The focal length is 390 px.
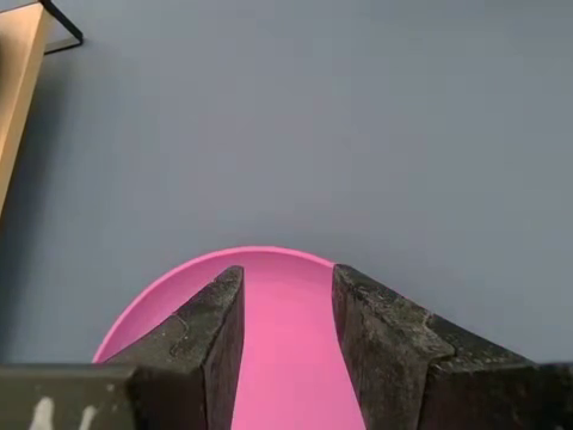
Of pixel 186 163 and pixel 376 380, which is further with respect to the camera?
pixel 186 163

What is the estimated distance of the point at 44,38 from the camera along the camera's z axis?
11.83 inches

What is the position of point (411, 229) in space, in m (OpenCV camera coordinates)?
(0.070, 0.008, 0.222)

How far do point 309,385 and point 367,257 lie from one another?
2.98 inches

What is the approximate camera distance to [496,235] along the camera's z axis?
0.21m

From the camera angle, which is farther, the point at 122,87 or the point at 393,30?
the point at 122,87

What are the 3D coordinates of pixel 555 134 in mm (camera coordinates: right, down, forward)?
(149, -45, 225)

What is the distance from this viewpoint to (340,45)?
0.916ft

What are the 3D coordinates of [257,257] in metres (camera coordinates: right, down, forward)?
(-0.017, 0.024, 0.219)

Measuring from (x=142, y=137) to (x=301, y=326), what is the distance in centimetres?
18.5

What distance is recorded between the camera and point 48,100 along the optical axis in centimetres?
32.7

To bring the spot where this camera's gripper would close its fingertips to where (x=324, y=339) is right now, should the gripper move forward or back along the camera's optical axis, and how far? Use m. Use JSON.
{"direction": "forward", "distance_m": 0.099}

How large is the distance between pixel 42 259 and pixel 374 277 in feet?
0.76

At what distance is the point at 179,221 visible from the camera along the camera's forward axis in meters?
0.26

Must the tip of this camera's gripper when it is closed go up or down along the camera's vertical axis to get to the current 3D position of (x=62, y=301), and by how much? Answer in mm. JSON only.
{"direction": "down", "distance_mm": 40}

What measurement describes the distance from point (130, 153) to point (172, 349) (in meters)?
0.26

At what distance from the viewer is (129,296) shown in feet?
0.80

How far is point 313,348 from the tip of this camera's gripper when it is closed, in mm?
112

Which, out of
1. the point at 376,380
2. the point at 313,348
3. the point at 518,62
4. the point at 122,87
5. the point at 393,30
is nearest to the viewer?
the point at 376,380

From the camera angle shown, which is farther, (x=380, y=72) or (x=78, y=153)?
(x=78, y=153)

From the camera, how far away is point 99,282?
253 mm

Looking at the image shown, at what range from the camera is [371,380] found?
0.08m

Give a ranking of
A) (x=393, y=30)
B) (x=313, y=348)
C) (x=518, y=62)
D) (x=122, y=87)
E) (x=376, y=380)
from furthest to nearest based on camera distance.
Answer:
(x=122, y=87) > (x=393, y=30) > (x=518, y=62) > (x=313, y=348) > (x=376, y=380)

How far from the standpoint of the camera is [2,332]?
0.26 meters

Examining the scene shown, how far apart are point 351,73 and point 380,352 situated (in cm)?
22.9

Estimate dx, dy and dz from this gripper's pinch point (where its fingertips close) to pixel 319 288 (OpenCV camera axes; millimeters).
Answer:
(16, 20, 105)

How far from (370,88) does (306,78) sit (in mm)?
46
